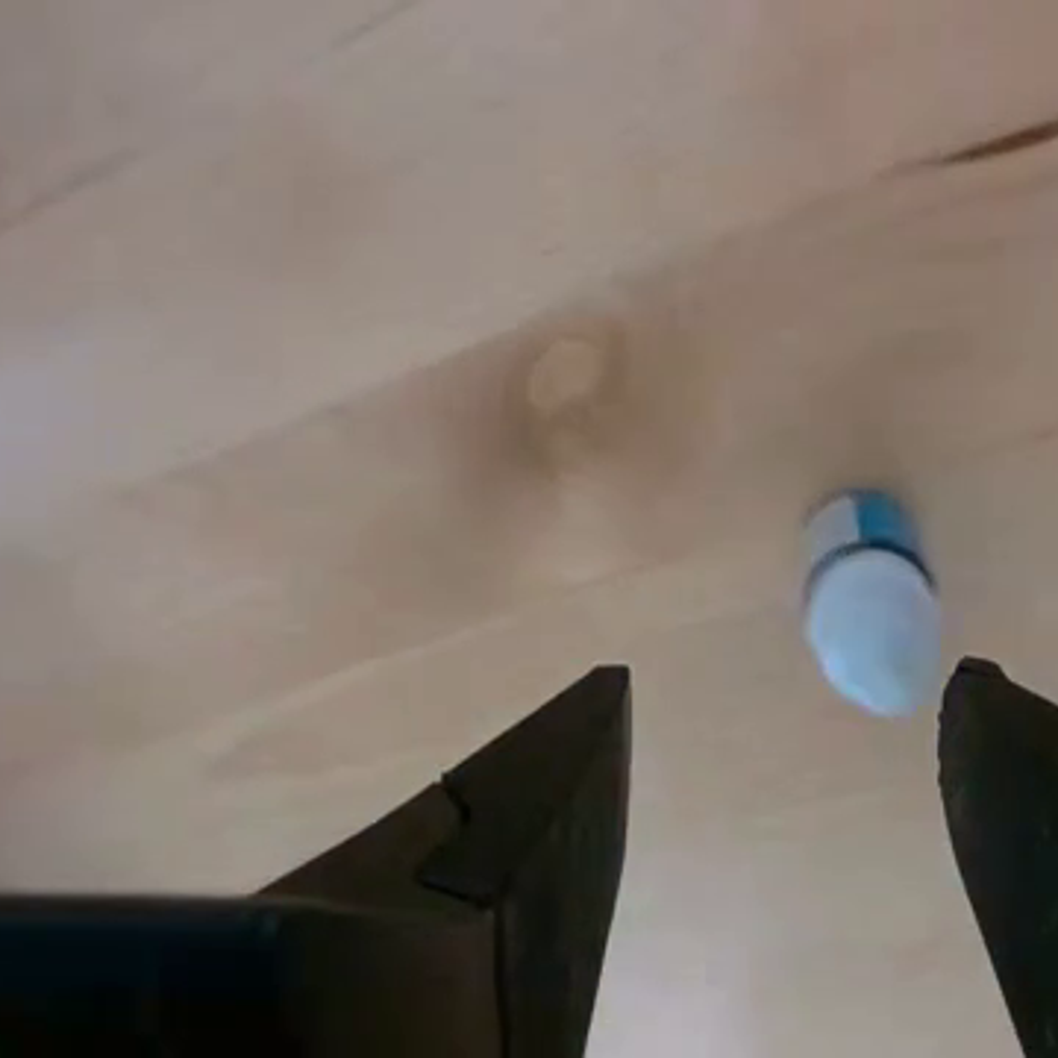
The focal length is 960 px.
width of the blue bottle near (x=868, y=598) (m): 0.02
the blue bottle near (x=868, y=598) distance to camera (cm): 13
